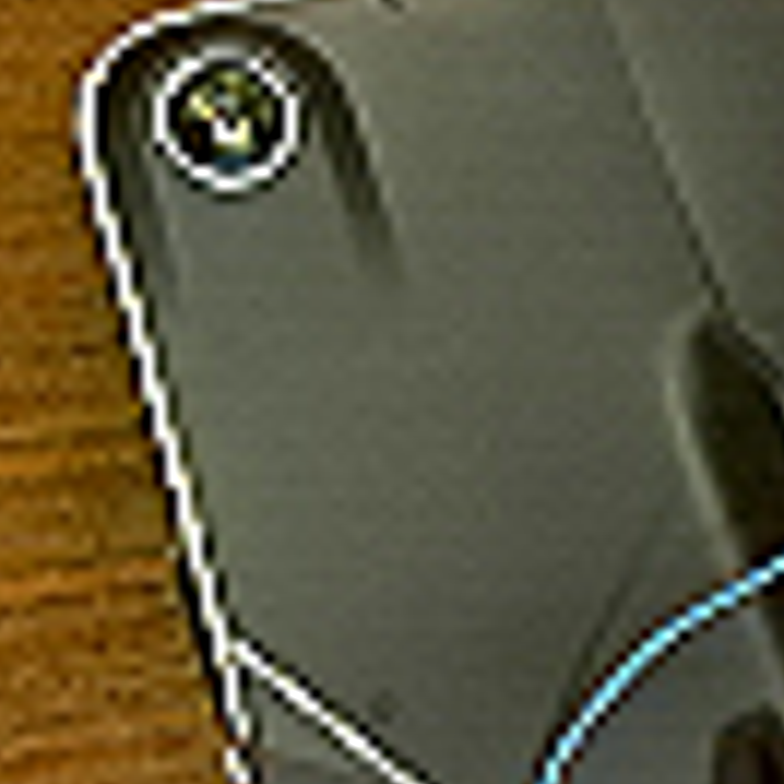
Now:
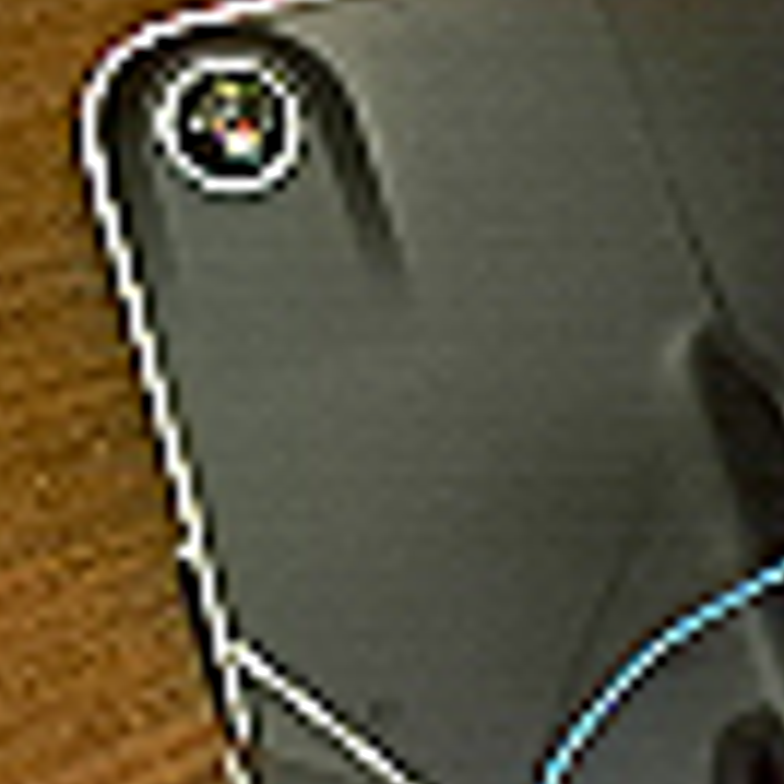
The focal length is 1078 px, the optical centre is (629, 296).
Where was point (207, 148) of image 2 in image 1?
moved
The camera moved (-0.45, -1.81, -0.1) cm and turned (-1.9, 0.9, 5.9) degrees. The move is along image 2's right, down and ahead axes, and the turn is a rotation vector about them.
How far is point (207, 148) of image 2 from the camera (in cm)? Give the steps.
Match in image 1: it moved, so can't triangulate
Depth by eye ≈ 43.2 cm
